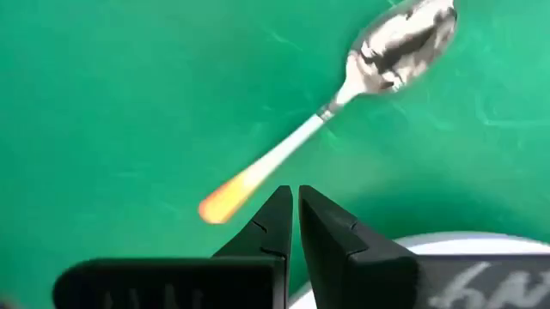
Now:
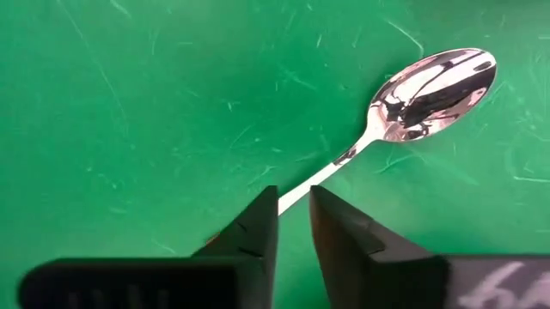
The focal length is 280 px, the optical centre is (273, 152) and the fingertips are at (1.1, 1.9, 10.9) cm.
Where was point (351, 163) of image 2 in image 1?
[335, 118]
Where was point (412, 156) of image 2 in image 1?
[390, 107]
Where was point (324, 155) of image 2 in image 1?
[309, 109]
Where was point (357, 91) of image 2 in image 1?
[335, 45]
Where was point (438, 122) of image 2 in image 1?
[411, 71]
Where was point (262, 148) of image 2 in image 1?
[253, 106]
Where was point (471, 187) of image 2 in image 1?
[446, 134]
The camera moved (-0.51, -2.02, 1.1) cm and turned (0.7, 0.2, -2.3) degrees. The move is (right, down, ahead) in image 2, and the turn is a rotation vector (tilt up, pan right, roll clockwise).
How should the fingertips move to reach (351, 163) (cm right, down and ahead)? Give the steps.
Same point in image 1: (335, 118)
Lens distortion: small
Corrected for the turn = (335, 118) rotated by (-0.7, -0.2, 2.3) degrees = (335, 124)
Parallax in y = 124 - 163 = -39 px
Pixels from centre = 124 - 152 = -28 px
Depth = (focal length · move down - pixels from centre · move ahead) / parallax = (280 · (-2.02) - (-28) · 1.1) / (-39) = (-565.6 - (-30.8)) / (-39) = -534.8 / (-39) = 13.7 cm
Right of the camera = (x - centre x) · depth / focal length = (351 - 273) · 13.7 / 280 = 3.8 cm
Down from the camera = (y - centre y) · depth / focal length = (163 - 152) · 13.7 / 280 = 0.5 cm
Offset = (right, down, depth) - fingertips = (3.8, 0.5, 13.7) - (1.1, 1.9, 10.9) = (2.7, -1.4, 2.8) cm
Would closing now pinch that exact spot? no
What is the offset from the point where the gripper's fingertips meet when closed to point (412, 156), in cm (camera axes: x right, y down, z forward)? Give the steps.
Same point in image 1: (390, 107)
Lens distortion: small
Corrected for the turn = (390, 107) rotated by (-0.7, -0.2, 2.3) degrees = (390, 115)
Parallax in y = 115 - 156 = -41 px
Pixels from centre = 115 - 152 = -37 px
Depth = (focal length · move down - pixels from centre · move ahead) / parallax = (280 · (-2.02) - (-37) · 1.1) / (-41) = (-565.6 - (-40.7)) / (-41) = -524.9 / (-41) = 12.8 cm
Right of the camera = (x - centre x) · depth / focal length = (412 - 273) · 12.8 / 280 = 6.4 cm
Down from the camera = (y - centre y) · depth / focal length = (156 - 152) · 12.8 / 280 = 0.2 cm
Offset = (right, down, depth) - fingertips = (6.4, 0.2, 12.8) - (1.1, 1.9, 10.9) = (5.3, -1.7, 1.9) cm
Would closing now pinch that exact spot? no
